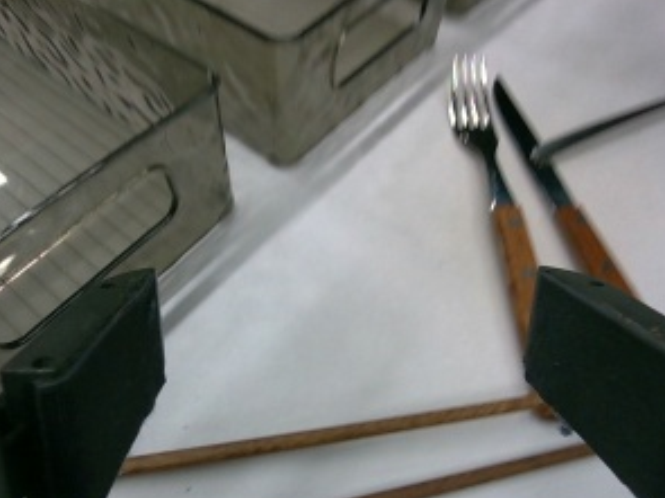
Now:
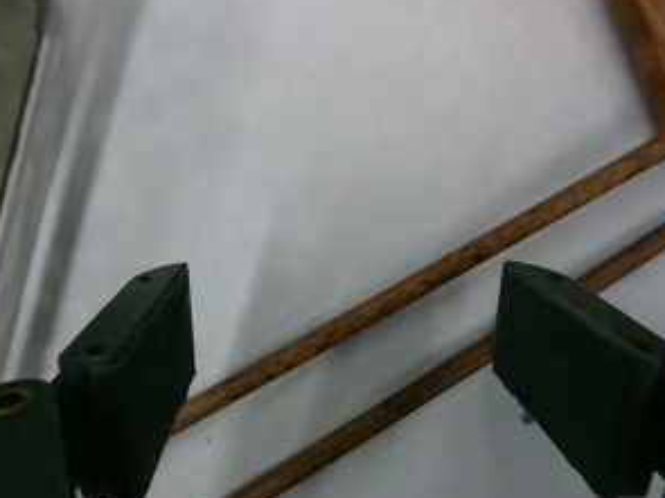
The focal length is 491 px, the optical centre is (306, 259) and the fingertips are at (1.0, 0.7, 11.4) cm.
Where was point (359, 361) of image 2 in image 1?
[330, 469]
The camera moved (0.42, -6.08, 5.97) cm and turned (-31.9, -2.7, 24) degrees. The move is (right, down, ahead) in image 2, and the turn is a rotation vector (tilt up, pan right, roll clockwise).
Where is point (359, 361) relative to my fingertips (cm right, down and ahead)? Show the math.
Same point in image 1: (330, 469)
Lens distortion: small
Without the rotation = (330, 469) rotated by (31.9, 2.7, -24) degrees = (374, 160)
Shift in y = 160 - 361 = -201 px
Pixels from centre = 160 - 259 = -99 px
Depth = (focal length * move down - pixels from centre * move ahead) / shift = (491 * (-6.08) - (-99) * 5.97) / (-201) = (-2985.28 - (-591.03)) / (-201) = -2394.25 / (-201) = 11.9 cm
Right of the camera = (x - centre x) * depth / focal length = (359 - 306) * 11.9 / 491 = 1.3 cm
Down from the camera = (y - centre y) * depth / focal length = (361 - 259) * 11.9 / 491 = 2.5 cm
Offset = (right, down, depth) - fingertips = (1.3, 2.5, 11.9) - (1.0, 0.7, 11.4) = (0.3, 1.8, 0.5) cm
Between the fingers? no
